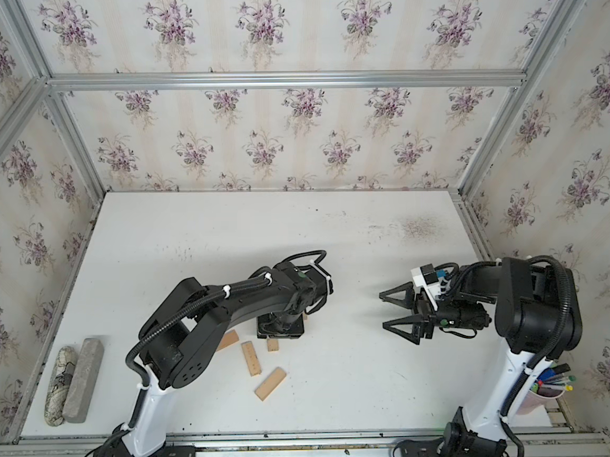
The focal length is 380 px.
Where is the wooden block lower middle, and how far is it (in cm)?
(253, 365), 86.5 cm
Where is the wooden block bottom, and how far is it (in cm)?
(265, 388), 83.9 cm
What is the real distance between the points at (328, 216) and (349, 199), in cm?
13.3
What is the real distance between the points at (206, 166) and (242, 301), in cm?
72.5
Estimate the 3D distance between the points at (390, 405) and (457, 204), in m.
0.705
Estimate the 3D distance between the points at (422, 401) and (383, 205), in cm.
58.6
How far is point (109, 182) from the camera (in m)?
1.230
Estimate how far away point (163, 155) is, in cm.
117.1
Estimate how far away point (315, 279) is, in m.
0.767
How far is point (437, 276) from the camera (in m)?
0.774
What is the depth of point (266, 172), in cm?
122.7
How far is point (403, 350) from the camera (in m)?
0.903
